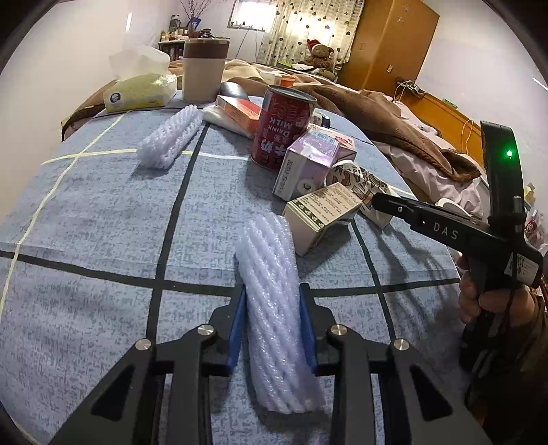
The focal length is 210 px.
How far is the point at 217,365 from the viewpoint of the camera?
0.202 ft

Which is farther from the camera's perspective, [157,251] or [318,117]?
[318,117]

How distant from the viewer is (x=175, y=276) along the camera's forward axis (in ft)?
0.403

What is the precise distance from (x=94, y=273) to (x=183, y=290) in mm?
69

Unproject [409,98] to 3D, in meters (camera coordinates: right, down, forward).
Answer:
(1.311, -1.307, 1.351)

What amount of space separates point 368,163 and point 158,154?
0.290m

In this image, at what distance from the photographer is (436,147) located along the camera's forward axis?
0.679 meters

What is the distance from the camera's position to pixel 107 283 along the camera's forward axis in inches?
4.11

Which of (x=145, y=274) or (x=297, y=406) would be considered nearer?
(x=297, y=406)

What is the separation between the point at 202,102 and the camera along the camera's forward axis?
1.077 ft

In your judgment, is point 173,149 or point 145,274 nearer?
point 145,274

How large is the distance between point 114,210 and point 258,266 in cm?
13.2

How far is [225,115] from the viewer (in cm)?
24.8

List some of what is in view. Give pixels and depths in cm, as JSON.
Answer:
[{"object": "foam sleeve", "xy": [274, 304], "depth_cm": 10.2}]

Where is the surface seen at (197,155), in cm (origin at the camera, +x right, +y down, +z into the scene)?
(-8.0, -8.9, 20.9)

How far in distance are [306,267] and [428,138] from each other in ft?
3.281

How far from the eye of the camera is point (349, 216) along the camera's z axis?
16.8 centimetres

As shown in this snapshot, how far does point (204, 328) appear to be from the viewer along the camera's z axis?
0.247 feet
